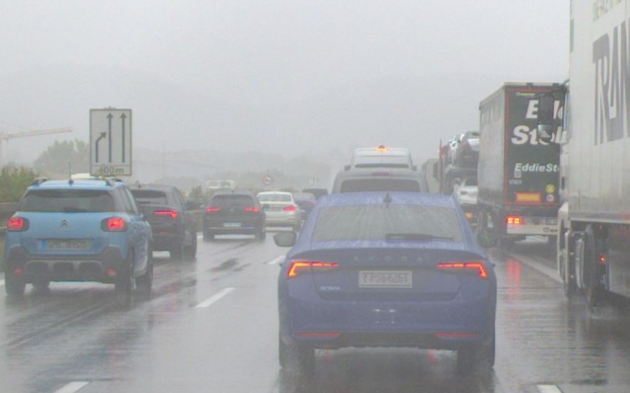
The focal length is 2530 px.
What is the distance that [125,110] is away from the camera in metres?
76.0

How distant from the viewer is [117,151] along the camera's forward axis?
7610 centimetres

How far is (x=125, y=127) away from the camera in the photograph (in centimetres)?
7606

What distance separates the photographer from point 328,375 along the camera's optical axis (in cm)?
1948

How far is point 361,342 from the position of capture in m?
19.3

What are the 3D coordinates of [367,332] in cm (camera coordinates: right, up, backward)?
(40, -103, -1927)

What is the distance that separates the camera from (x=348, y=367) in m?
19.4

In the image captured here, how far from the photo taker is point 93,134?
249 ft

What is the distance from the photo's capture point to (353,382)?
63.3ft

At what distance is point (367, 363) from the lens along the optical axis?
1925 centimetres
